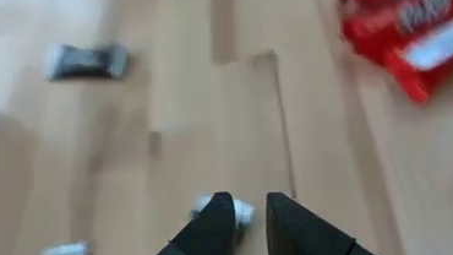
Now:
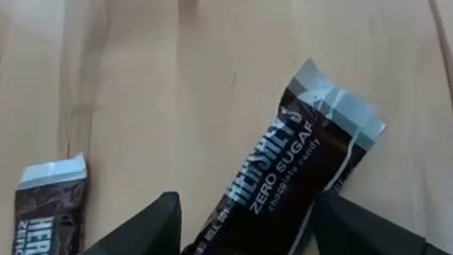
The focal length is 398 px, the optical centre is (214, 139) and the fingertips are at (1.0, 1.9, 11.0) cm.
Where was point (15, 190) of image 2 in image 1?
out of view
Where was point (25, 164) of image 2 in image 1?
[44, 246]
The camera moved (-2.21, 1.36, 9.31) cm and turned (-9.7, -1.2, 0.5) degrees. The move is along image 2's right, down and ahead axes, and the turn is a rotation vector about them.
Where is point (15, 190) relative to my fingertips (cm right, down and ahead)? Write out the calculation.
In image 1: out of view, so can't triangulate
Estimated depth ≈ 15.0 cm
Right of the camera = (x − centre x) × depth ÷ focal length = (15 − 214) × 15.0 ÷ 398 = -7.5 cm
Down from the camera = (y − centre y) × depth ÷ focal length = (190 − 139) × 15.0 ÷ 398 = 1.9 cm
From the fingertips = (right, down, depth) − fingertips = (-7.5, 1.9, 15.0) − (1.0, 1.9, 11.0) = (-8.5, 0.0, 4.0) cm
Would the fingertips close on that exact spot? no
